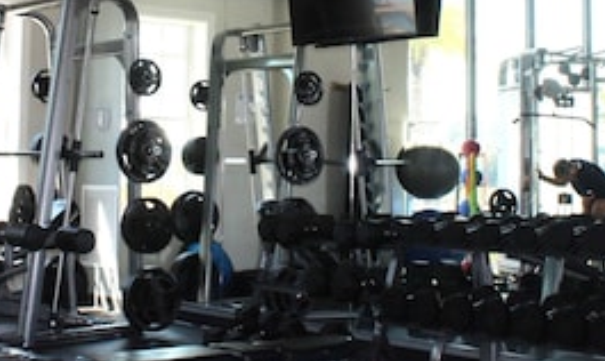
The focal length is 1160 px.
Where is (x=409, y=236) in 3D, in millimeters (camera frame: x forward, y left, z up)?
(4942, -449, -233)

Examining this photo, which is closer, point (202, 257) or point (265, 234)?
point (265, 234)

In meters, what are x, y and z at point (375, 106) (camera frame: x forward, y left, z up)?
(5.74, -0.36, 0.37)

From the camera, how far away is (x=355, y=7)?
5461mm

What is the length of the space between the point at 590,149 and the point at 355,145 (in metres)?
1.19

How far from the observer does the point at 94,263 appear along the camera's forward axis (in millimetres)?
7387

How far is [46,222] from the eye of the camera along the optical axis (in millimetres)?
5612

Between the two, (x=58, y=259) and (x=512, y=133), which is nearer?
(x=512, y=133)

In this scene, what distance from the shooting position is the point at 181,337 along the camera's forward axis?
20.5 ft

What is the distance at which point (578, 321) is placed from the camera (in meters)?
4.15

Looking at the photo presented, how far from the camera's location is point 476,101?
5411mm

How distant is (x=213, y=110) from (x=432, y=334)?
2243 millimetres

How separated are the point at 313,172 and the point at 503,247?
4.87 feet

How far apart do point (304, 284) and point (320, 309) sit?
91cm

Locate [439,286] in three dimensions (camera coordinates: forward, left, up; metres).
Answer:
(4.86, -0.56, -0.43)

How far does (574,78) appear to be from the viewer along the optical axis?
516 centimetres

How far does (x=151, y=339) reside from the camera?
238 inches

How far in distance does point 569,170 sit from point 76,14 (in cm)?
246

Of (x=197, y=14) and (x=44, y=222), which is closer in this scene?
(x=44, y=222)

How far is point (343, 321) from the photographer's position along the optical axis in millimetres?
5788

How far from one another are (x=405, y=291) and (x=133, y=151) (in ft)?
5.78
